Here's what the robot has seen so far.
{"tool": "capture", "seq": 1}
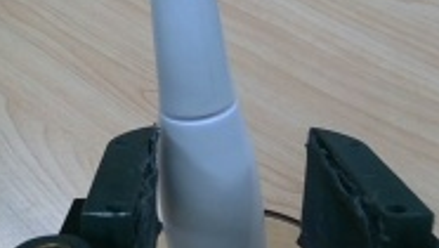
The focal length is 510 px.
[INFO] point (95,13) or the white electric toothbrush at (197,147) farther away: point (95,13)
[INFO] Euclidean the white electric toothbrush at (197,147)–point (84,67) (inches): 8.7
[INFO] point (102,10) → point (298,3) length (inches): 4.9
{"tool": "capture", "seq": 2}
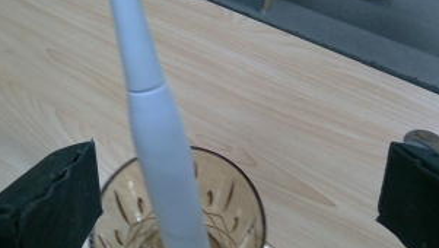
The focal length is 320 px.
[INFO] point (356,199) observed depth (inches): 10.4
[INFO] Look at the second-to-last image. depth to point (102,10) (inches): 12.6
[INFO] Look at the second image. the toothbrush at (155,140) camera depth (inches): 4.7
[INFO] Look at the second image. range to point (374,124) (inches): 12.4
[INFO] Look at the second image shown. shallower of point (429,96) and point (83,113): point (83,113)
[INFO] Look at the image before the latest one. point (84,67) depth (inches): 11.5
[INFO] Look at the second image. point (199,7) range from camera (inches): 16.0
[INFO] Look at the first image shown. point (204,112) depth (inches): 3.4
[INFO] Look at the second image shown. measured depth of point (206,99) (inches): 12.4
